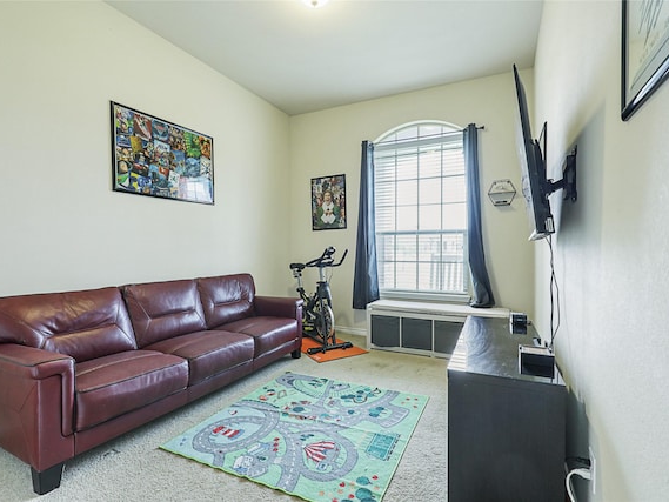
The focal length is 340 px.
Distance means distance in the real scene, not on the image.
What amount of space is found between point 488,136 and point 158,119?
11.4 ft

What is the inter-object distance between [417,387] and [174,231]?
2705 millimetres

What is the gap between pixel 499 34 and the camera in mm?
3113

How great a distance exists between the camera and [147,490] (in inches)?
65.2

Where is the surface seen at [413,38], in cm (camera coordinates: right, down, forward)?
(74, -200, 316)

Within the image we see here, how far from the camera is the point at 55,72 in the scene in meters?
2.50

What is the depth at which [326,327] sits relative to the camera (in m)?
3.99

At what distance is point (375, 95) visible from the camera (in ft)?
14.4

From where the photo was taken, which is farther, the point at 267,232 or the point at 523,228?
the point at 267,232

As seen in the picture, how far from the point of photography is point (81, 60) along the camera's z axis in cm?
265

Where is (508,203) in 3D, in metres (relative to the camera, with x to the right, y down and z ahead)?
(1.96, -0.53, 3.77)

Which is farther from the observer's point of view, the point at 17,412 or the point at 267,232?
the point at 267,232

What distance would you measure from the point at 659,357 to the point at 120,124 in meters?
3.54

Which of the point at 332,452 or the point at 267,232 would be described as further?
the point at 267,232

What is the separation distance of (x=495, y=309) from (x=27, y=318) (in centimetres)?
395

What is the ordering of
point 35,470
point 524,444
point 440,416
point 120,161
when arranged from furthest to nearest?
1. point 120,161
2. point 440,416
3. point 35,470
4. point 524,444

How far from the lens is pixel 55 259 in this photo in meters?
2.50

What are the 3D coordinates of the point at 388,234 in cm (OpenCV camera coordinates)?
(73, -22, 454)

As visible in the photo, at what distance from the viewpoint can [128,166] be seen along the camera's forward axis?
295 cm

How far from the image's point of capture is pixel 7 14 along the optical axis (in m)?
2.24

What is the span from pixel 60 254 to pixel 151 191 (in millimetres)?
899

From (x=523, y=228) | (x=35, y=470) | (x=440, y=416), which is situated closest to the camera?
(x=35, y=470)

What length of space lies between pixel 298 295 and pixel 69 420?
11.0ft
